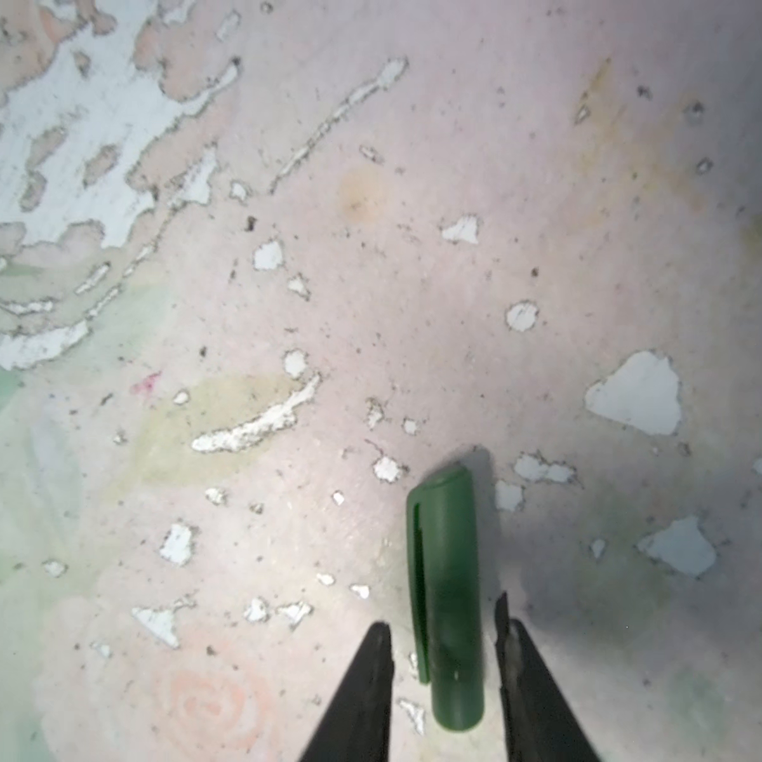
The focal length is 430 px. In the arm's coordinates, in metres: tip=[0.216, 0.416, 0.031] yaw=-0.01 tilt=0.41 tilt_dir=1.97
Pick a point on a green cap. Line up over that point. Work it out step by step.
Green cap: pixel (443, 528)
Going straight down, the gripper lands at: (441, 622)
Error right in the image: about 0.001 m
Error up in the image: about 0.022 m
Image right, in the arm's axes = (cos(yaw), sin(yaw)) = (cos(-0.01), sin(-0.01)) = (1.000, -0.010)
Image up, in the arm's axes = (-sin(yaw), cos(yaw)) = (0.010, 1.000)
Move = error right * image right + error up * image up = 0.001 * (1.000, -0.010) + 0.022 * (0.010, 1.000) = (0.001, 0.022) m
Target = tip + move = (0.216, 0.416) + (0.001, 0.022) = (0.217, 0.438) m
Length of the move = sqrt(0.001^2 + 0.022^2) = 0.022 m
Lined up before the move (within 0.02 m)? 0.022 >= 0.02, so no
